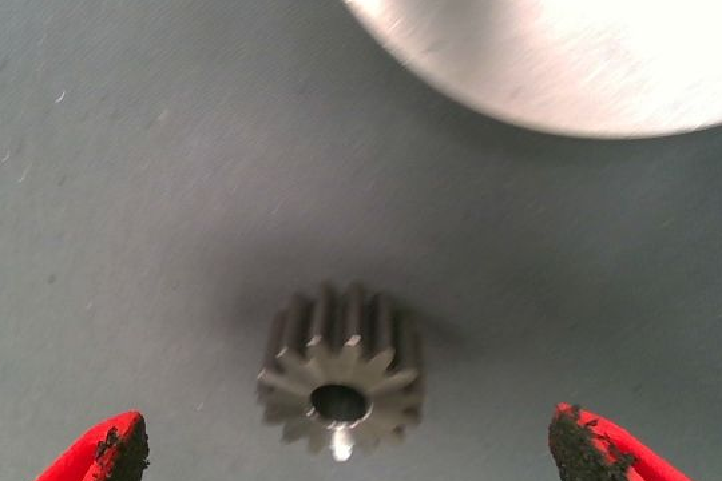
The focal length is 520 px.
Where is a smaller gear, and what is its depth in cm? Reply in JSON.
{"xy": [340, 377], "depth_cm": 12.1}
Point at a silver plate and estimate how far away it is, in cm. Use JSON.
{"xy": [540, 43], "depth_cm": 9.2}
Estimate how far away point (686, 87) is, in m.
0.09
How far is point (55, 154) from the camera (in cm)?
12.3
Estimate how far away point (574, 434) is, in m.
0.09
